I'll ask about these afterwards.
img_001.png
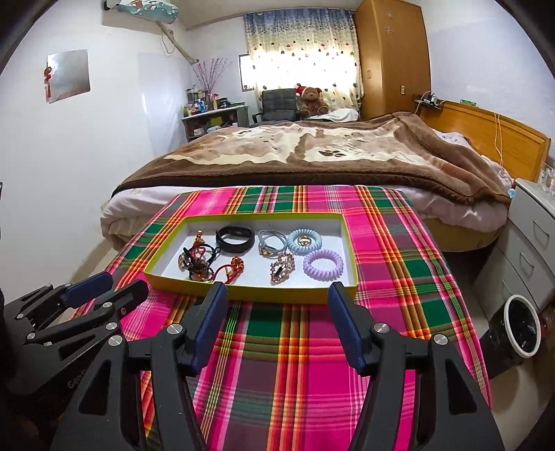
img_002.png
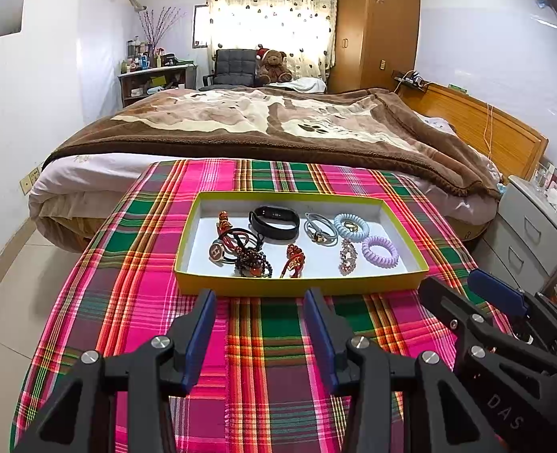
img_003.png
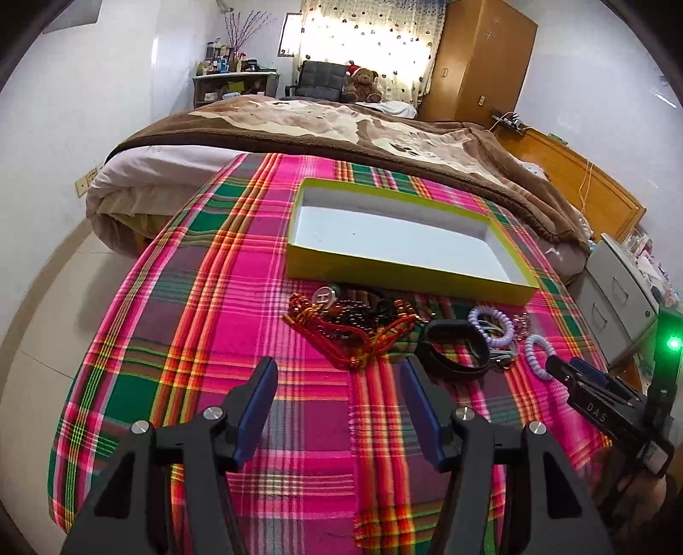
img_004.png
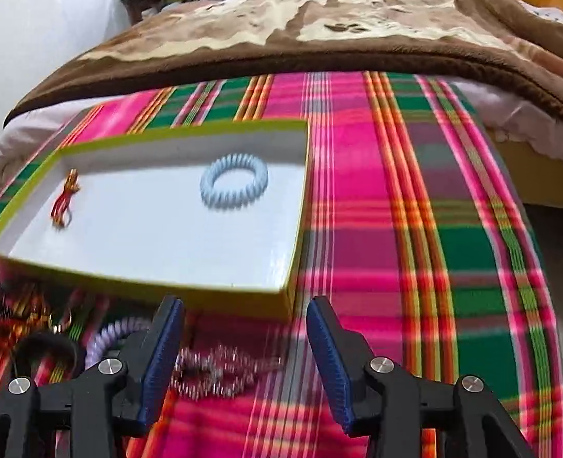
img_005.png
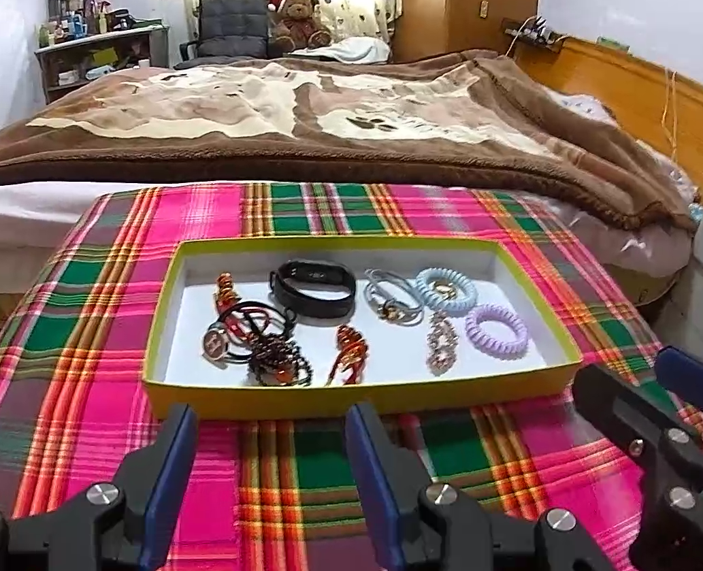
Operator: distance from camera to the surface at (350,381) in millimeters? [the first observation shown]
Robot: Approx. 155 mm
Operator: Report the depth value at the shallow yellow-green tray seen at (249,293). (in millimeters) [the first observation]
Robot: Approx. 233 mm
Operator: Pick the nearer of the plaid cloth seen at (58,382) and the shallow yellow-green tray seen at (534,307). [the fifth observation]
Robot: The plaid cloth
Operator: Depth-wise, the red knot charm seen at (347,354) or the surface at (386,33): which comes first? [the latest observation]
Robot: The red knot charm seen at (347,354)
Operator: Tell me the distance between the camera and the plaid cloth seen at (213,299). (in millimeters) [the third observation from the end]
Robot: Approx. 191 mm
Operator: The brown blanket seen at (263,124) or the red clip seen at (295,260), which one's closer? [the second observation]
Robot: The red clip
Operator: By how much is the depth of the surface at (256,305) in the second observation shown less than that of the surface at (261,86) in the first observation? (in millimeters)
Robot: 2005 mm
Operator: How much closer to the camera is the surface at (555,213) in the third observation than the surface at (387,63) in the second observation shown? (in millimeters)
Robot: 965 mm
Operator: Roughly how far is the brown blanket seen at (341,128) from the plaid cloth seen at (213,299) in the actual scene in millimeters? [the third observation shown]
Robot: Approx. 1011 mm
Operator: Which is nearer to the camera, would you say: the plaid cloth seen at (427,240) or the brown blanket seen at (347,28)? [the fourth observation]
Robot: The plaid cloth
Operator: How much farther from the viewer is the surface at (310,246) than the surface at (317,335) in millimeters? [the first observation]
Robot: Approx. 102 mm
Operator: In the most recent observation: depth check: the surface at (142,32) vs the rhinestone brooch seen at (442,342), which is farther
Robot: The surface at (142,32)
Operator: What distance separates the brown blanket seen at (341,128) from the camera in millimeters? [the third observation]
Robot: Approx. 926 mm
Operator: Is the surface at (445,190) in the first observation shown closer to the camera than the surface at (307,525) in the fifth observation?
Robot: Nope
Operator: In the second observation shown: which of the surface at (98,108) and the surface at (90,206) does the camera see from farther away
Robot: The surface at (98,108)
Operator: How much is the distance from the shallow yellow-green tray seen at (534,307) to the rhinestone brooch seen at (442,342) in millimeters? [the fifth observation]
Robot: Approx. 88 mm
